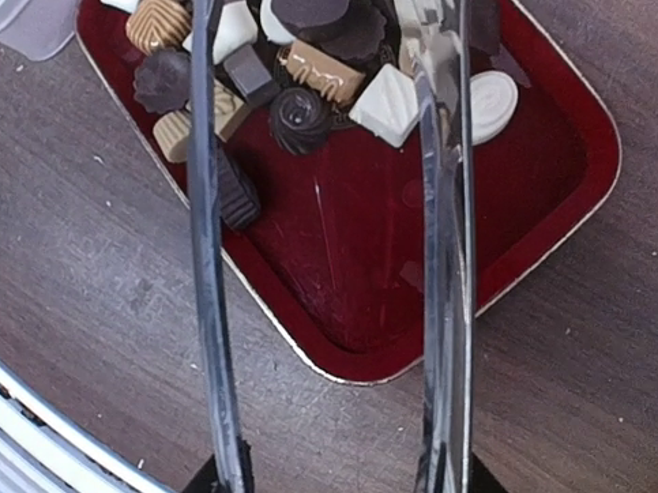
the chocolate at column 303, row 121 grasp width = 28 mm
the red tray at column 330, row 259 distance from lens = 200 mm
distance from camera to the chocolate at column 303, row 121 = 185 mm
